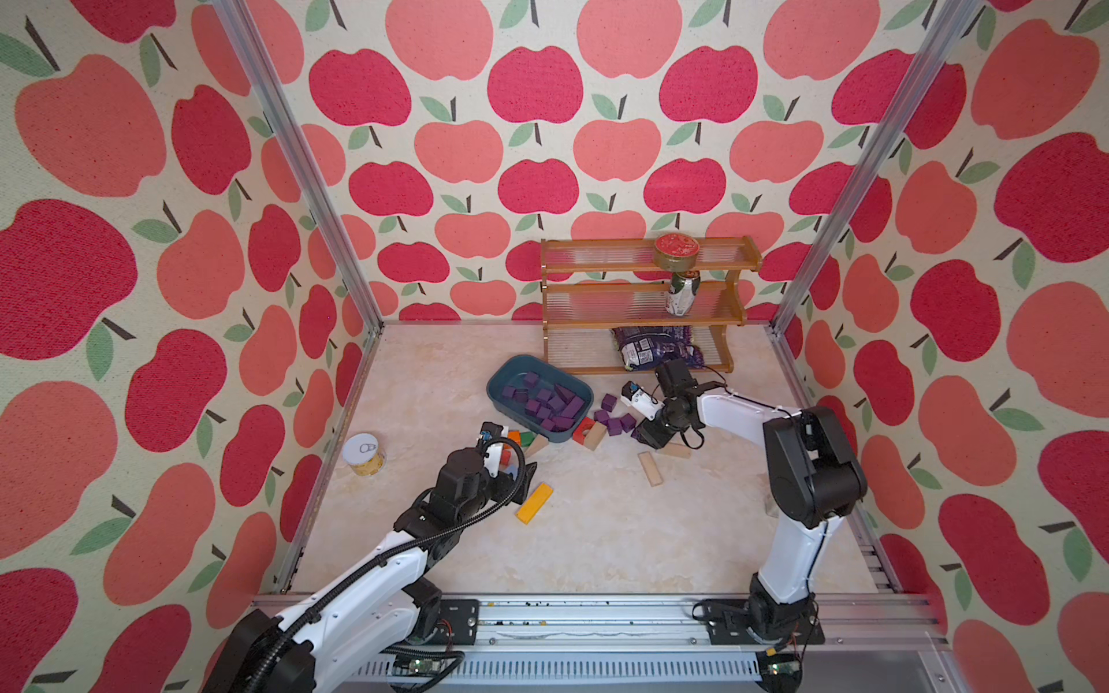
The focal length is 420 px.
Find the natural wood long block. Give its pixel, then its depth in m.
(646, 460), 0.949 m
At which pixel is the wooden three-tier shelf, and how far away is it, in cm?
(609, 305), 121.6 cm
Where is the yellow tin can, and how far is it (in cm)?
(361, 451), 91.0 cm
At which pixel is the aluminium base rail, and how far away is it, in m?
(498, 641), 0.750 m
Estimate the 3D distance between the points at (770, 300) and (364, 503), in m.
1.173
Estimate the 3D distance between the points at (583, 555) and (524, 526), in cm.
12.9
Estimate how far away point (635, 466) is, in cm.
95.1
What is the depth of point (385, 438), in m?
1.002
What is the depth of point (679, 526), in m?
0.870
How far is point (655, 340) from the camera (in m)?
1.090
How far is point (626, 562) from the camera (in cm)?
82.6
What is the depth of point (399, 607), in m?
0.613
